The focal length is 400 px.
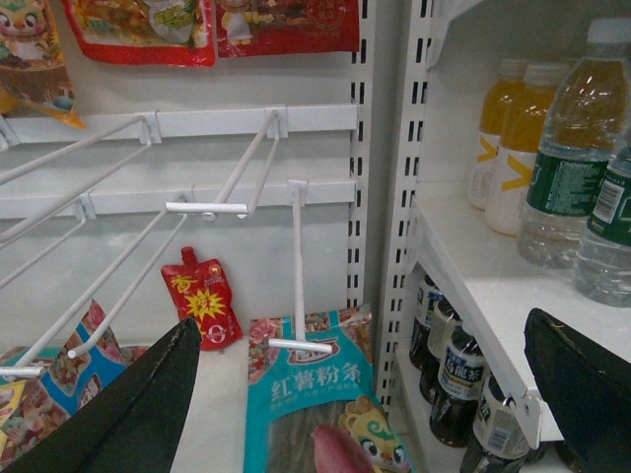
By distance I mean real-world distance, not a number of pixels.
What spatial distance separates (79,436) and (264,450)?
1.495 ft

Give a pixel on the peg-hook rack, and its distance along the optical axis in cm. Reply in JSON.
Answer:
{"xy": [215, 205], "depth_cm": 19.5}

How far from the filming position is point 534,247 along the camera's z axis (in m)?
0.406

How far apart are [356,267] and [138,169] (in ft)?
1.134

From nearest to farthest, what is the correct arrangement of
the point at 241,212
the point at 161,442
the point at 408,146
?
the point at 161,442 < the point at 241,212 < the point at 408,146

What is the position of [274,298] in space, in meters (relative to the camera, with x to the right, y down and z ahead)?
(-0.083, 0.083, 0.640)

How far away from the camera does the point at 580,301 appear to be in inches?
14.10

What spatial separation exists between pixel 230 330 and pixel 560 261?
47.0cm

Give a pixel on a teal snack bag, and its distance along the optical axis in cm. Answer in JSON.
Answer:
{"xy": [315, 394], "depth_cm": 50.7}

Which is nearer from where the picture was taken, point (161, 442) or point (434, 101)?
point (161, 442)

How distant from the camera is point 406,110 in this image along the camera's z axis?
514 mm

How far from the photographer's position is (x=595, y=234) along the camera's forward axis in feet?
1.108

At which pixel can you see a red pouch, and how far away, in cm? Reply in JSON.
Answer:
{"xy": [202, 300], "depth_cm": 60.8}

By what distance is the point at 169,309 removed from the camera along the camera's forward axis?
630 mm

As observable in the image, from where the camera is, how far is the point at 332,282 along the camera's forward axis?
640mm

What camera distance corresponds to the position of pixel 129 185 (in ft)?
1.686

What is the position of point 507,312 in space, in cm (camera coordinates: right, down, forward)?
(15.8, 5.8, 34.5)

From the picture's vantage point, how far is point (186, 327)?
92 mm

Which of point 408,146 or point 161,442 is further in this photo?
point 408,146

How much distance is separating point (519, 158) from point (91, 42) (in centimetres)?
46.6
